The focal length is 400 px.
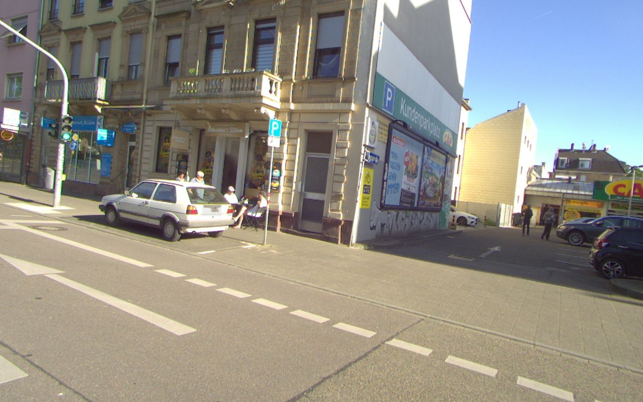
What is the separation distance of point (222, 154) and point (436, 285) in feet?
32.3

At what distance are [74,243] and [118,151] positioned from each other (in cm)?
1134

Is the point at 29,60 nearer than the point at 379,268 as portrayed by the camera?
No

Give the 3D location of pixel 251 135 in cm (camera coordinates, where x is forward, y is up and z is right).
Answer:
(1459, 224, -251)

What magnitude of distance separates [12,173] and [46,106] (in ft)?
19.0

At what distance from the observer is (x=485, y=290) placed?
27.0 ft

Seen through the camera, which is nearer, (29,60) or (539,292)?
(539,292)

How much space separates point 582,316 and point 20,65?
2873 cm

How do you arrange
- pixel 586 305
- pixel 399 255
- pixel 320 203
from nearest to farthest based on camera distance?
pixel 586 305 < pixel 399 255 < pixel 320 203

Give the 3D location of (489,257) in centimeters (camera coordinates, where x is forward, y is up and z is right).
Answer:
(1337, -181, 558)

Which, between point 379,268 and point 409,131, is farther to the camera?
point 409,131

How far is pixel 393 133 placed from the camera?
13.8 meters

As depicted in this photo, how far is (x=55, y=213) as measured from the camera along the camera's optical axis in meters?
13.1

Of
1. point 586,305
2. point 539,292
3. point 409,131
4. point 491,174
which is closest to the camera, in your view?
point 586,305

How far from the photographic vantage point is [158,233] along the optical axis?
36.1 feet

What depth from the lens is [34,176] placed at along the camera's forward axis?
73.0 ft

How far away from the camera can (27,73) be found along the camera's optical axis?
22873mm

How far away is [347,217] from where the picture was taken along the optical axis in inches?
482

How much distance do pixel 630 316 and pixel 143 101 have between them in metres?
17.7

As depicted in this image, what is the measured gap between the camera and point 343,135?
12.4 meters

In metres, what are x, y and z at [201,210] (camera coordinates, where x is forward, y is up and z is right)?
(9.93, -0.23, -2.93)

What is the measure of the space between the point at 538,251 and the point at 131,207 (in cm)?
1490

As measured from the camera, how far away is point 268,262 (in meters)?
8.84
